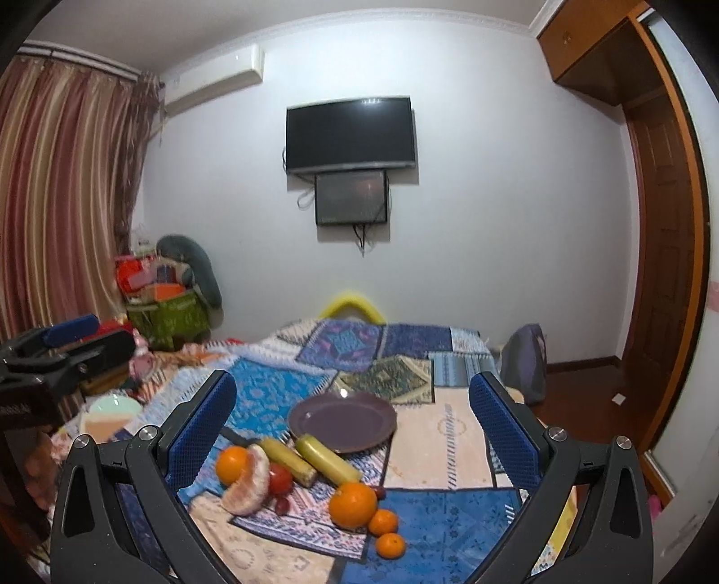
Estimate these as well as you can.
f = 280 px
sensor-to-point at (423, 508) distance: 28.3 cm
depth of the point at (300, 161): 142.1 cm
the point at (223, 505) distance from viewpoint: 26.4 cm
lens-to-point at (297, 427) distance: 44.7 cm
